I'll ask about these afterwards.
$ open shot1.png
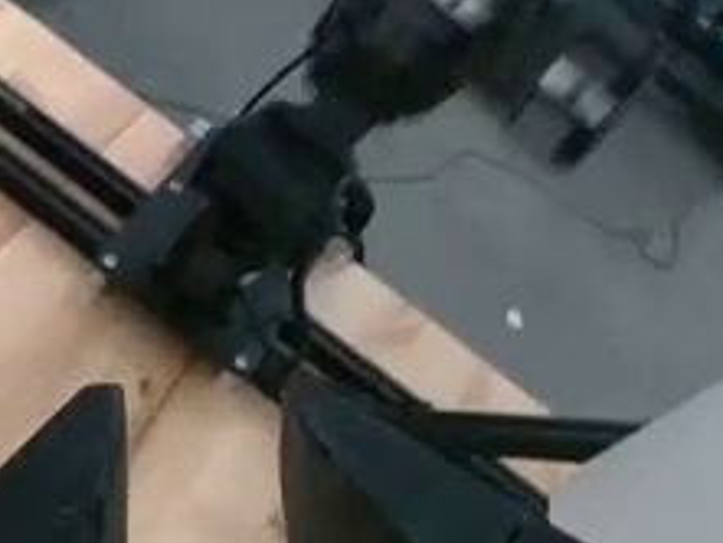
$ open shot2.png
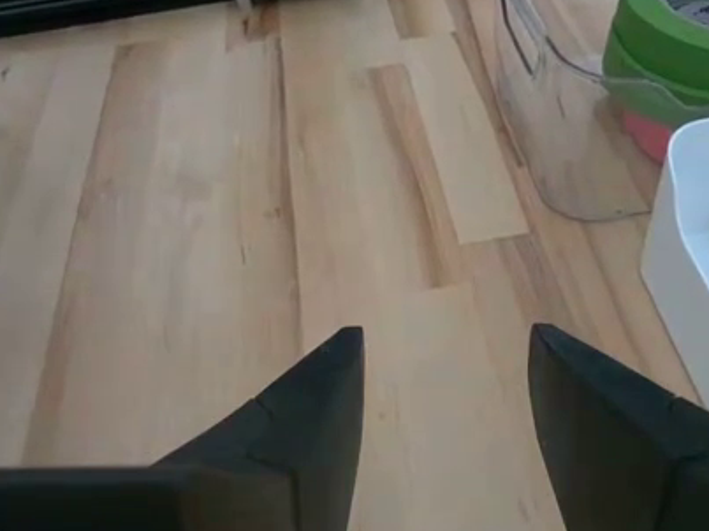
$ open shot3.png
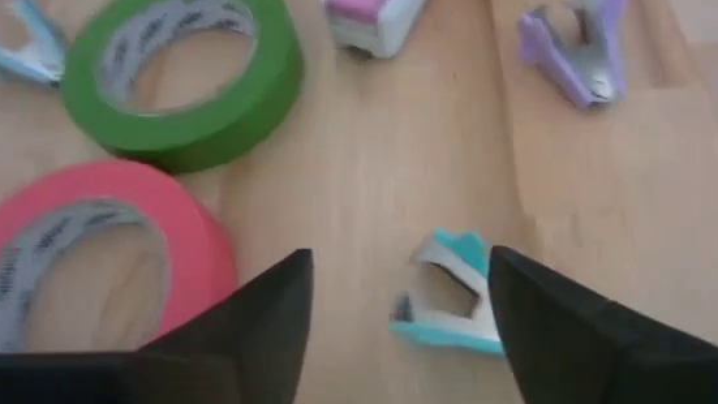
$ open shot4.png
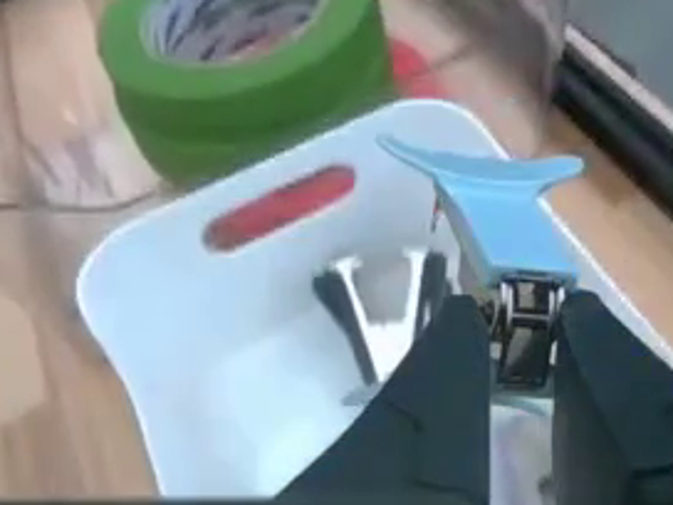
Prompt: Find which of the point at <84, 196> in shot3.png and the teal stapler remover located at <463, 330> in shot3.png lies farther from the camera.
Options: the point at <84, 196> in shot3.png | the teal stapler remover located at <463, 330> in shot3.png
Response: the point at <84, 196> in shot3.png

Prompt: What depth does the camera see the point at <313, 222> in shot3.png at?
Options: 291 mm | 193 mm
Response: 193 mm

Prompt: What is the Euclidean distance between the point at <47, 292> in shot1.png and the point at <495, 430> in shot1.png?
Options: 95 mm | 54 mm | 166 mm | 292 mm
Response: 292 mm

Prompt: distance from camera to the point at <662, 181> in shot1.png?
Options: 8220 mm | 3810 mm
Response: 3810 mm

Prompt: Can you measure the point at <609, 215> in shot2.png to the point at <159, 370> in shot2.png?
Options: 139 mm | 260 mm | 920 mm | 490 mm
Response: 260 mm

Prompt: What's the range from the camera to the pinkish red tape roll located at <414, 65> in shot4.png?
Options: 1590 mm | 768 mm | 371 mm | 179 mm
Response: 371 mm

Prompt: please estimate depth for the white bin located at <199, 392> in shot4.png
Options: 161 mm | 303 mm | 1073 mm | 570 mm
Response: 303 mm

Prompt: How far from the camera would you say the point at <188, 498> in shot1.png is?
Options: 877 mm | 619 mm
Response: 619 mm

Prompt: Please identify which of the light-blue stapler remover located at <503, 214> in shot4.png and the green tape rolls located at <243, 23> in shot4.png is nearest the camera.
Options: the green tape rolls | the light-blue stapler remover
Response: the light-blue stapler remover

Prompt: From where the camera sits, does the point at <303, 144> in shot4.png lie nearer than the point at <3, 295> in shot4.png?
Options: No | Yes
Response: Yes

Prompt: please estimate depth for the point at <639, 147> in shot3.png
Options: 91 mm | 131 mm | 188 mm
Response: 188 mm

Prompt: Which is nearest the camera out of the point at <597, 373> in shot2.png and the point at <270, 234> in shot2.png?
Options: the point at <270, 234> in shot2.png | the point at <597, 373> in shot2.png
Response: the point at <597, 373> in shot2.png

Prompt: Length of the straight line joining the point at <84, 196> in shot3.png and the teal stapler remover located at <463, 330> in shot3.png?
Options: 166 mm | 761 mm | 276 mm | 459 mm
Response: 166 mm

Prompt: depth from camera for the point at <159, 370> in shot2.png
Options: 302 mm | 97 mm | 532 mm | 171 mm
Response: 302 mm

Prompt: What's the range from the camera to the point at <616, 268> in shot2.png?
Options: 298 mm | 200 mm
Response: 298 mm

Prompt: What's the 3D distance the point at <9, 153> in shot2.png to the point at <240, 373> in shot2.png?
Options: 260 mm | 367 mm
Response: 260 mm

